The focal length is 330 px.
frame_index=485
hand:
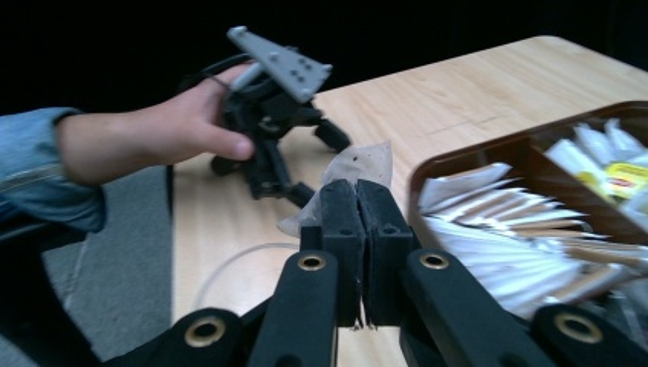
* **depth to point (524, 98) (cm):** 41.3
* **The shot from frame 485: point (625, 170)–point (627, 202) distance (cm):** 4.2
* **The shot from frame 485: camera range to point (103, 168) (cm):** 29.9
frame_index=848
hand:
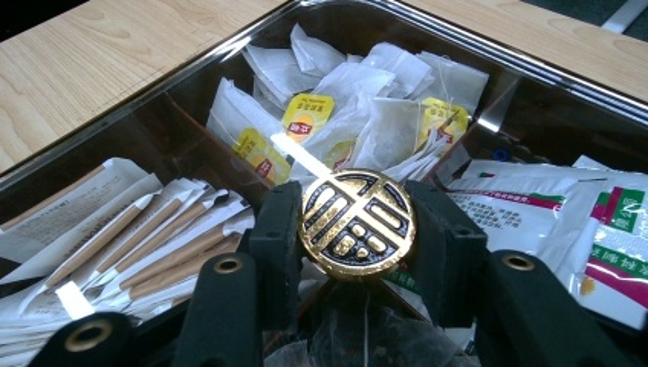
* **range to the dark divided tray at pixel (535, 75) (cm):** 15.4
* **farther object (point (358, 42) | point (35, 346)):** point (358, 42)
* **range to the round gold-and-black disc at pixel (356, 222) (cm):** 8.8
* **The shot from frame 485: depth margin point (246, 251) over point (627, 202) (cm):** 6.8
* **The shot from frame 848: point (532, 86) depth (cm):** 15.8
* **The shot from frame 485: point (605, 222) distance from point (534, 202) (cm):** 4.3
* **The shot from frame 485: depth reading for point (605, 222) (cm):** 22.4
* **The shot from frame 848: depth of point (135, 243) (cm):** 14.4
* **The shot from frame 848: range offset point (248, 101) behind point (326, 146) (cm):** 2.3
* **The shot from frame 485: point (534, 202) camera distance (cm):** 25.1
